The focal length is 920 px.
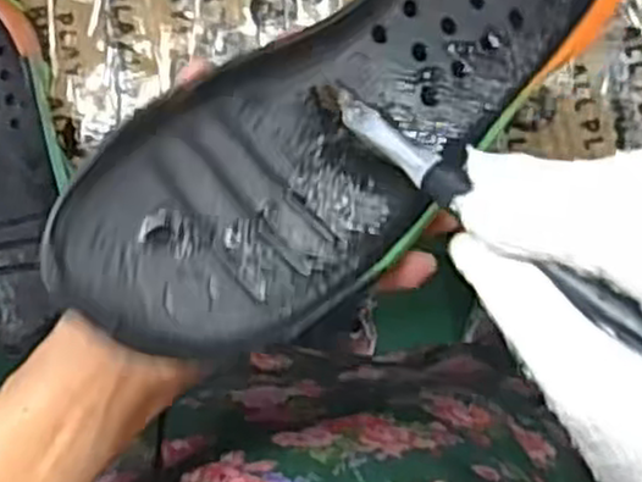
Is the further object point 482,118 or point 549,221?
point 482,118

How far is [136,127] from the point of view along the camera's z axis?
31.2cm

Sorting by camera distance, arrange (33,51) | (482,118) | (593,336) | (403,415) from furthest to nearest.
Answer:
1. (33,51)
2. (403,415)
3. (482,118)
4. (593,336)

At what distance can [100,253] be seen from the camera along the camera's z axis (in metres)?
0.31

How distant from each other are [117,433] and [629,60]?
0.41 m

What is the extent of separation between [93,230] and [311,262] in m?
0.08

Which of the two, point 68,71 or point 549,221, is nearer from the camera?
point 549,221

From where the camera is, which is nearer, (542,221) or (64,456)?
(542,221)

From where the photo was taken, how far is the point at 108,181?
12.13 inches

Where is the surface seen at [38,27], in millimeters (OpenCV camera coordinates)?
(-203, -153, 638)

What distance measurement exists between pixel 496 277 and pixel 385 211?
0.217 feet

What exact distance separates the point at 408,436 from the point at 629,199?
23.5 cm

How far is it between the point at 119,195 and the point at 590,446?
0.565 feet

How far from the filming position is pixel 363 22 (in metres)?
0.36

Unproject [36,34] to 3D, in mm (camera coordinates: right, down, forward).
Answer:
(-201, -145, 628)

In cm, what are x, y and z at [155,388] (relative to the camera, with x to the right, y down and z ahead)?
(-6.9, 6.1, 38.0)

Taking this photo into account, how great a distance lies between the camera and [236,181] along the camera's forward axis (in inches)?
13.25

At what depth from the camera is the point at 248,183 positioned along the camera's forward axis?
0.34m

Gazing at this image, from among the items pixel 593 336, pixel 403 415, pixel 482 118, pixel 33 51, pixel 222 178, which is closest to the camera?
pixel 593 336

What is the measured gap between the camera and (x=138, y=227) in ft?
1.03

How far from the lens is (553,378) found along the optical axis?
29.3 cm

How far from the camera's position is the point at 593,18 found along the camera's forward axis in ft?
1.22

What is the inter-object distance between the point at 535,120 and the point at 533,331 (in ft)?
1.14
